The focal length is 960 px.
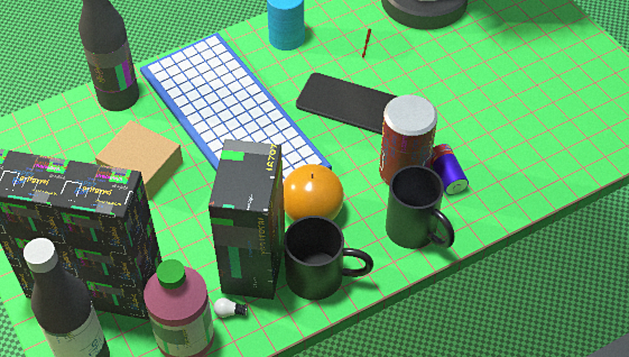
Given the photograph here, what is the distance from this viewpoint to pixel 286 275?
116.9cm

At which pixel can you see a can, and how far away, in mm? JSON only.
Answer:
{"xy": [407, 135], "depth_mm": 1171}

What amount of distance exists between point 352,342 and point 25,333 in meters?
0.92

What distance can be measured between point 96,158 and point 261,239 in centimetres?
30.8

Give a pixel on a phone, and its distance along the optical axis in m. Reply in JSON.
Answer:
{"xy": [344, 102], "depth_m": 1.349}

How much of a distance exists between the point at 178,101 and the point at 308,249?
0.30 metres

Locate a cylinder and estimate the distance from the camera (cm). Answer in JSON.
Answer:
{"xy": [286, 16], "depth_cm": 136.4}

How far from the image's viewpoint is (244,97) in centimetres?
134.3

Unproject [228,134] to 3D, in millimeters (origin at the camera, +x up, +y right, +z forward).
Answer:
(60, -117, 1303)

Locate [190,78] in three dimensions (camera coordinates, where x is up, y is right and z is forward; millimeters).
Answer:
(143, -177, 1365)

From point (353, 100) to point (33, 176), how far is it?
19.82 inches

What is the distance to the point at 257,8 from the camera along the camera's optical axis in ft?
8.30

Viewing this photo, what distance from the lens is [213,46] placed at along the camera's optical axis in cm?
140.5

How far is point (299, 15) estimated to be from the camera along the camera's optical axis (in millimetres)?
1375

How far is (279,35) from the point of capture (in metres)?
1.40

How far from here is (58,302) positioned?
0.98 meters

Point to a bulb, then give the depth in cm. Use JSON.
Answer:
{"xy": [229, 308], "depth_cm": 114.0}

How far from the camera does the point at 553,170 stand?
4.225 feet
